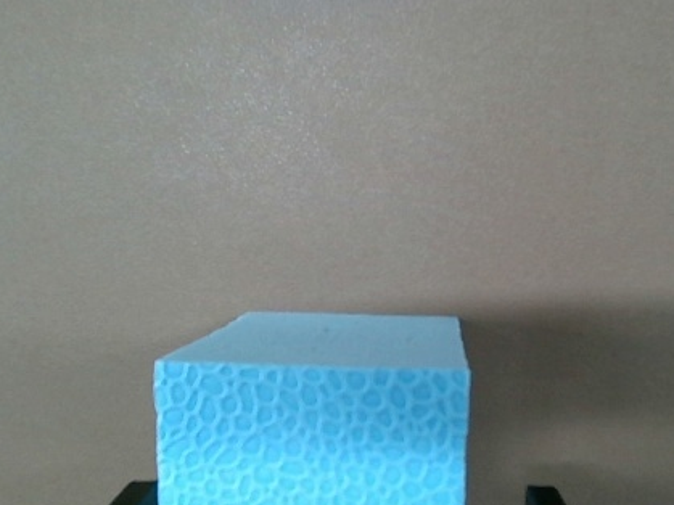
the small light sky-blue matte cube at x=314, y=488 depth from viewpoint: 11 centimetres
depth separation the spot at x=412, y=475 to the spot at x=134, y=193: 7 centimetres
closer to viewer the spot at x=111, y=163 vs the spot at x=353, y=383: the spot at x=353, y=383
